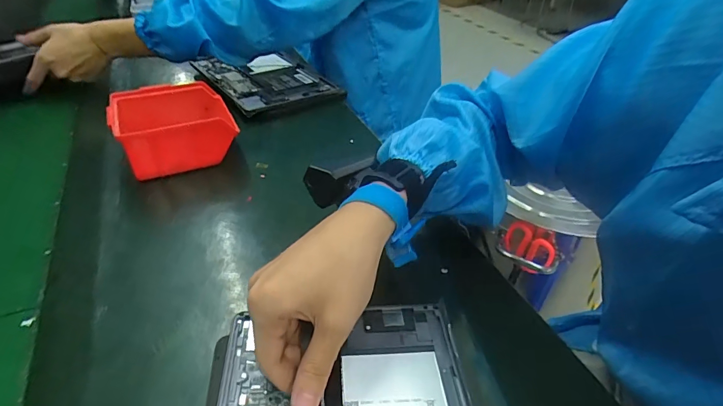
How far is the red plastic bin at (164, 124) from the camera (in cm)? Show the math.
Endpoints: (115, 138), (231, 114)
True span ≈ 15.4 cm
Span in pixels = sqrt((231 - 115)^2 + (138 - 114)^2) = 118 px
Focal length ≈ 400 px
Depth = focal length * true span / span in pixels = 400 * 15.4 / 118 = 52.2 cm
